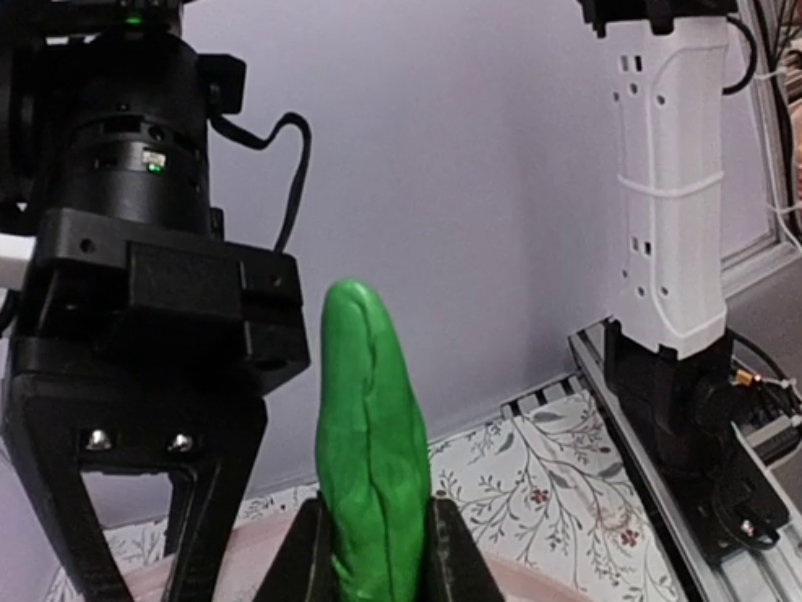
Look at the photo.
For the TCP to aim directly at the green cucumber located at (372, 451), the required in-plane correction is 1 mm left and 23 mm up.
The depth at the green cucumber located at (372, 451) is 81 mm.
